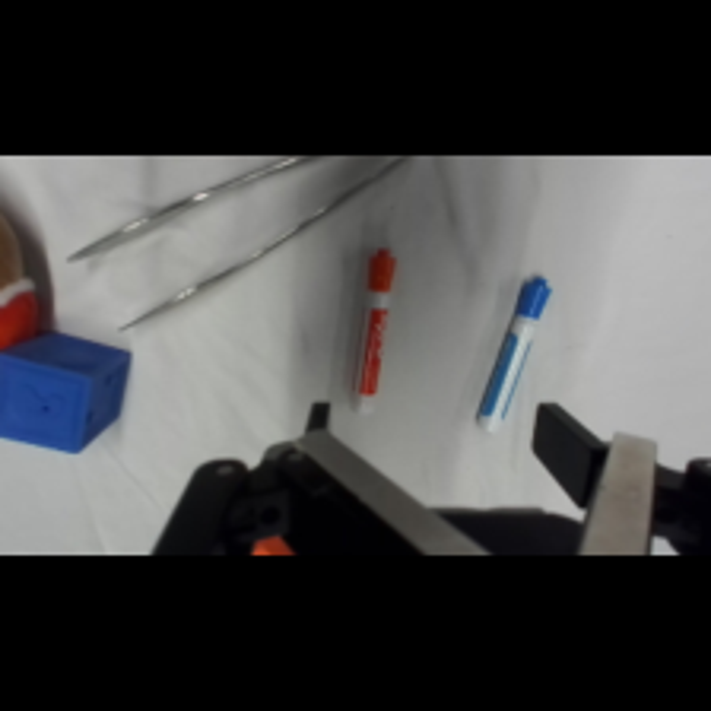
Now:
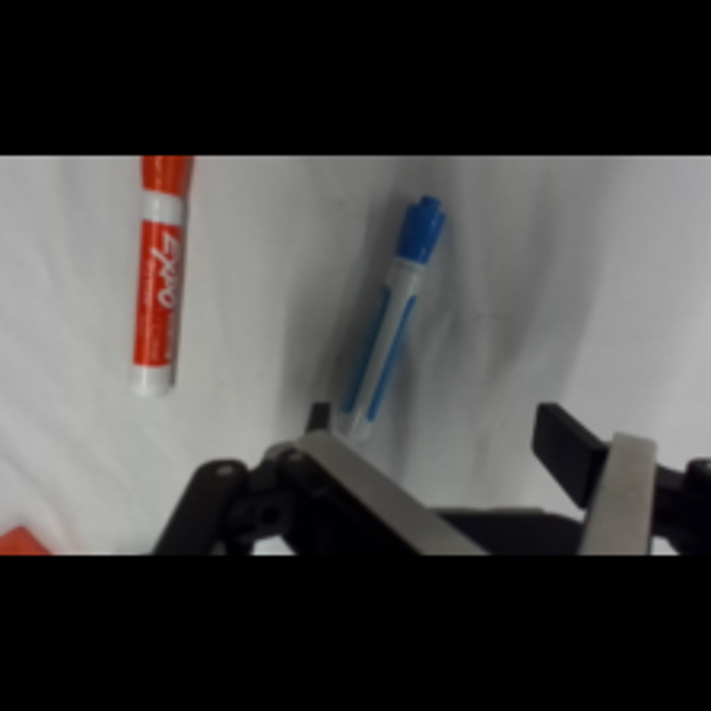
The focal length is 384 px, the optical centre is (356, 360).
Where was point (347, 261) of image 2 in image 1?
[481, 321]
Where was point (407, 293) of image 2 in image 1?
[524, 340]
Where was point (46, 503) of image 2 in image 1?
hidden
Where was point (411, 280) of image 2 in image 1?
[526, 332]
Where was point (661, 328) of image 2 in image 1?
[687, 347]
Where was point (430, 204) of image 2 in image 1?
[537, 286]
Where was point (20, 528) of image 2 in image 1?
hidden
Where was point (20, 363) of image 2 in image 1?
[281, 398]
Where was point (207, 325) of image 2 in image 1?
[393, 366]
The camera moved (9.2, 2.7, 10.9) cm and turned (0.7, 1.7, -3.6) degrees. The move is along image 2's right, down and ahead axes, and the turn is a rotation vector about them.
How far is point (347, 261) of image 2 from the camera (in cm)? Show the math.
In image 1: (481, 321)
Lens distortion: small
Corrected for the turn = (481, 321) rotated by (-0.7, -1.7, 3.6) degrees = (470, 334)
Parallax in x = 470 - 347 = 123 px
Pixels from centre = 470 - 356 = 114 px
Depth = (focal length * move right - pixels from centre * move ahead) / parallax = (384 * 9.2 - 114 * 10.9) / 123 = (3532.8 - 1242.6) / 123 = 2290.2 / 123 = 18.6 cm
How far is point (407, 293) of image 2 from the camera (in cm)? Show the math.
In image 1: (524, 340)
Lens distortion: small
Corrected for the turn = (524, 340) rotated by (-0.7, -1.7, 3.6) degrees = (511, 355)
Parallax in x = 511 - 407 = 104 px
Pixels from centre = 511 - 356 = 155 px
Depth = (focal length * move right - pixels from centre * move ahead) / parallax = (384 * 9.2 - 155 * 10.9) / 104 = (3532.8 - 1689.5) / 104 = 1843.3 / 104 = 17.7 cm
